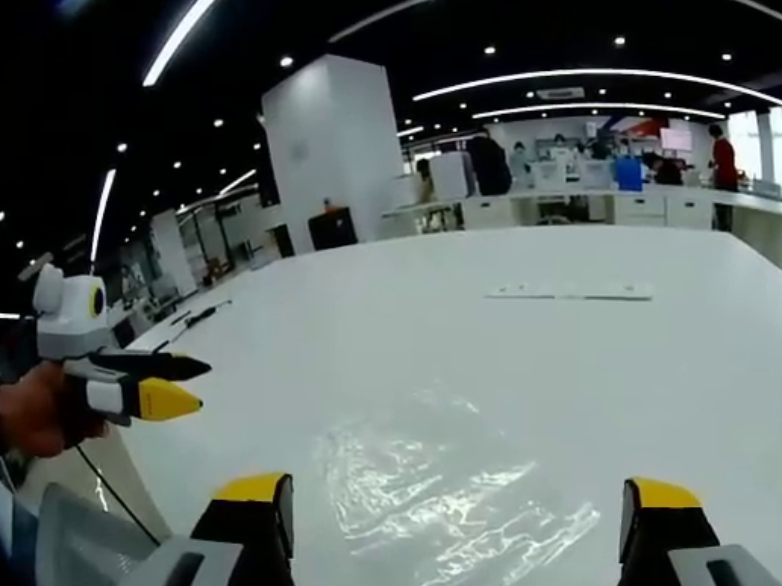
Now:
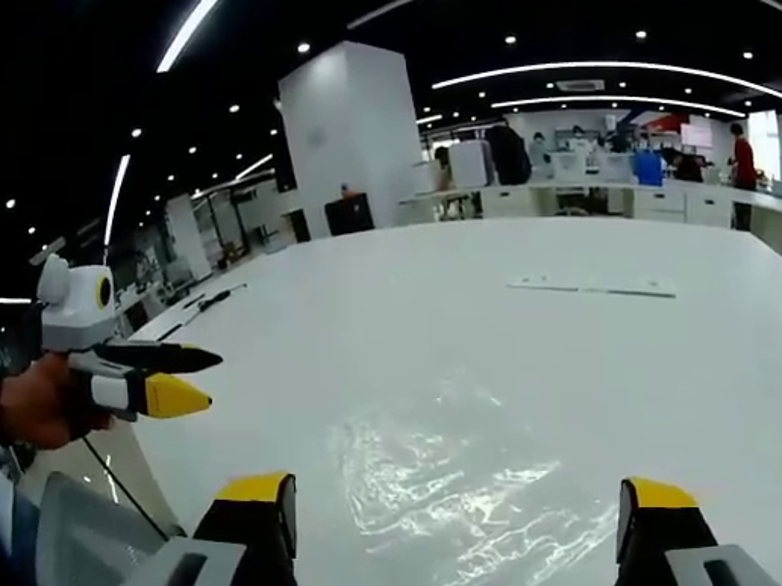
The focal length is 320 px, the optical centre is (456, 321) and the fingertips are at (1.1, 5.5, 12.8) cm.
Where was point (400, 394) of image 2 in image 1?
[382, 404]
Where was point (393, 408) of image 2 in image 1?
[375, 416]
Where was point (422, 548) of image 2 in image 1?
[403, 550]
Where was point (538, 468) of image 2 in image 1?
[514, 470]
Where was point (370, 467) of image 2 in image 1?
[353, 473]
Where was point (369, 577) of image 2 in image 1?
[354, 578]
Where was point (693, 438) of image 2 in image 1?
[671, 438]
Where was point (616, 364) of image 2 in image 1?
[593, 368]
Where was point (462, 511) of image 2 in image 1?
[441, 513]
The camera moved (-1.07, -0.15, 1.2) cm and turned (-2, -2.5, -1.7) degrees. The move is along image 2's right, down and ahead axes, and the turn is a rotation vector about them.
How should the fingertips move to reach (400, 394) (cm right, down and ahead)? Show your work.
Match in image 1: (382, 404)
Lens distortion: small
Without the rotation = (382, 404) rotated by (2, 2.5, 1.7) degrees = (395, 389)
Parallax in x = 395 - 400 = -5 px, too small to triangulate
Depth ≈ 34.2 cm
Right of the camera ≈ -6.1 cm
Down from the camera ≈ 8.0 cm
From the fingertips = (right, down, depth) - fingertips = (-6.1, 8.0, 34.2) - (1.1, 5.5, 12.8) = (-7.2, 2.5, 21.4) cm
Between the fingers? no
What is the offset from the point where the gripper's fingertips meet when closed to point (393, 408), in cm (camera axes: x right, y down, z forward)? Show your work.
Match in image 1: (375, 416)
Lens distortion: small
Without the rotation = (375, 416) rotated by (2, 2.5, 1.7) degrees = (388, 401)
Parallax in y = 401 - 408 = -7 px, too small to triangulate
Depth ≈ 32.4 cm
Right of the camera ≈ -6.6 cm
Down from the camera ≈ 9.2 cm
From the fingertips = (right, down, depth) - fingertips = (-6.6, 9.2, 32.4) - (1.1, 5.5, 12.8) = (-7.7, 3.7, 19.6) cm
Between the fingers? no
